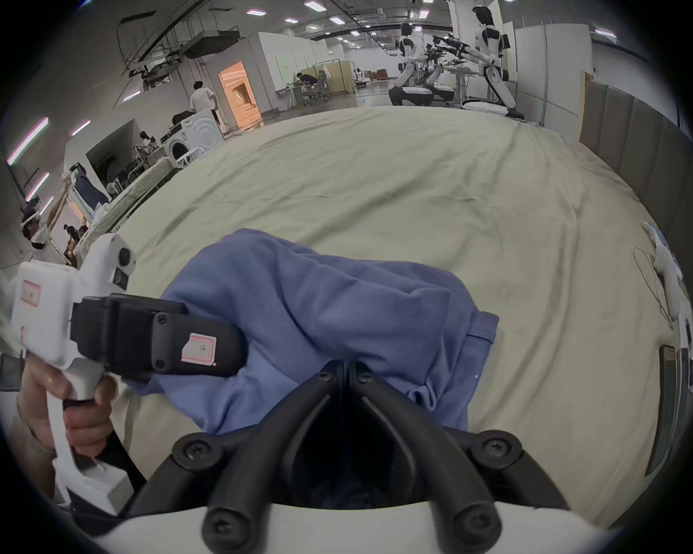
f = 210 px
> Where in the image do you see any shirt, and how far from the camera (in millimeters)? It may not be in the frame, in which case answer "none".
column 335, row 299, 122 mm
